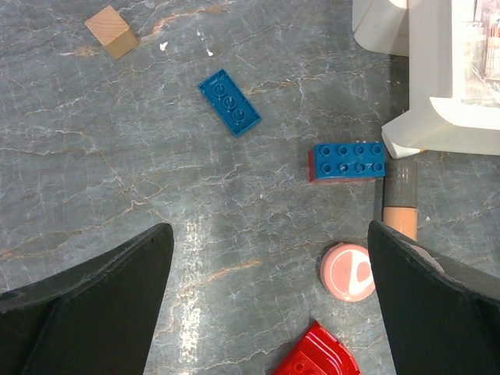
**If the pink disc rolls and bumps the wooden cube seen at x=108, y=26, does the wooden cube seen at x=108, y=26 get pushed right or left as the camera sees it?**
left

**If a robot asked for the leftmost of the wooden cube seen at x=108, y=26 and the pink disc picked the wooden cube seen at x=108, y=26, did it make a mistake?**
no

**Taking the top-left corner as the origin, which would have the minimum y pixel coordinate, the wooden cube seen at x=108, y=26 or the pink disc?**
the wooden cube

